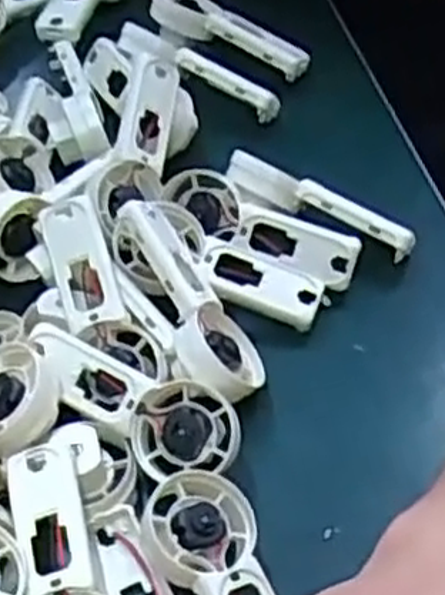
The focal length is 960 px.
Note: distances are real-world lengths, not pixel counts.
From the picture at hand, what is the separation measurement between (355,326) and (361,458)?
6.5 centimetres

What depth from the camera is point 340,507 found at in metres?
0.37

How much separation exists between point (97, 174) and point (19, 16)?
0.16 m

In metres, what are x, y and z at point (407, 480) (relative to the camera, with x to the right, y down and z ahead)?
(0.074, 0.073, 0.377)

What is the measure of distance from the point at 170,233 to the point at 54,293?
2.15 inches

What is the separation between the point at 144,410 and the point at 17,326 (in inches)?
2.76

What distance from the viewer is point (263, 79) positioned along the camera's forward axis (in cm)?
50.7

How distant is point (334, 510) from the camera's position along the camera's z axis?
0.37m

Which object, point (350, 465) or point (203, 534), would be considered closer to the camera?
point (203, 534)

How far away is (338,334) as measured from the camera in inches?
16.58

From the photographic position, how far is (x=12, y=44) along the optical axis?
1.824 feet

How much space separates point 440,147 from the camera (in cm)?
75.9

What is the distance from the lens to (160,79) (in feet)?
1.51

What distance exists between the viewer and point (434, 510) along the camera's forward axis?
0.26 meters

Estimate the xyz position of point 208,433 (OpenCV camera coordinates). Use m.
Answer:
(-0.005, 0.052, 0.365)

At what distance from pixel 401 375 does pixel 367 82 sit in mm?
193

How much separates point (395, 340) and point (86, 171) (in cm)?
16.4

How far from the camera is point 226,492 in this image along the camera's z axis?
0.35 m

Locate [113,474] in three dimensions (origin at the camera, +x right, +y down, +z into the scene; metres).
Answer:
(-0.041, 0.068, 0.366)
